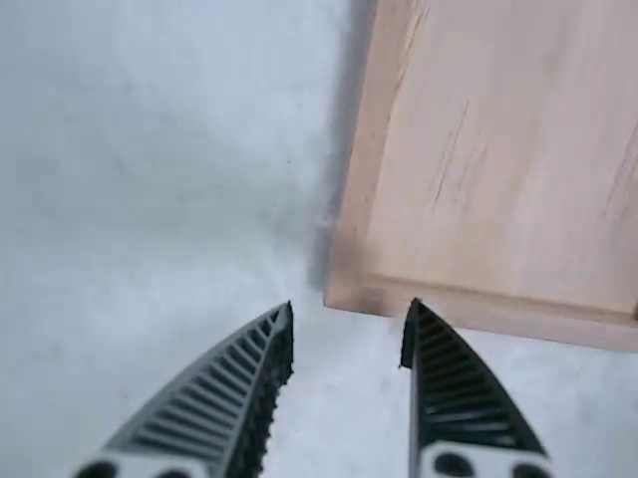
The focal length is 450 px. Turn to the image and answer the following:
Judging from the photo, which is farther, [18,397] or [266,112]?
[18,397]

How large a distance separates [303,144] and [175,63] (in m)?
0.04

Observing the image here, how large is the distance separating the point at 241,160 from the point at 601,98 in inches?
3.97

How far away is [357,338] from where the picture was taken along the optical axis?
0.15 metres

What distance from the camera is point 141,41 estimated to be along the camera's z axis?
0.402 ft

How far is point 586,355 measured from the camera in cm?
15.3

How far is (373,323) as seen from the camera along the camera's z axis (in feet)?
0.49

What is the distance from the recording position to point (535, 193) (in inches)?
5.22

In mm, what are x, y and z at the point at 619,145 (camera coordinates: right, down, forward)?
(88, -25, 128)

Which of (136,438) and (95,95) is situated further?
(95,95)

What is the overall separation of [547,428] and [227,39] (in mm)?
168

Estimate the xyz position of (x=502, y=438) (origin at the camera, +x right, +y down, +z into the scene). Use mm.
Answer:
(35, 37, 83)

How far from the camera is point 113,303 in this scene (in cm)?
14.8

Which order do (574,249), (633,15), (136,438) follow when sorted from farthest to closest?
(574,249) > (633,15) > (136,438)

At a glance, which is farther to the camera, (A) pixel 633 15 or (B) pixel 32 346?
(B) pixel 32 346

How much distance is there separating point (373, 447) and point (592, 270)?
0.10 metres

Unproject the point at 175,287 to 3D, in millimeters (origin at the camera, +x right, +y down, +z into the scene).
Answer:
(-43, 17, 146)

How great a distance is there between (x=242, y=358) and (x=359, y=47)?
85 millimetres

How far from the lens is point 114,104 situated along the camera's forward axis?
12.8 centimetres

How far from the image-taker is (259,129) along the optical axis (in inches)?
5.09

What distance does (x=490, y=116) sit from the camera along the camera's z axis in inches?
4.93

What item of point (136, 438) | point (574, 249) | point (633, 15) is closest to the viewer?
point (136, 438)
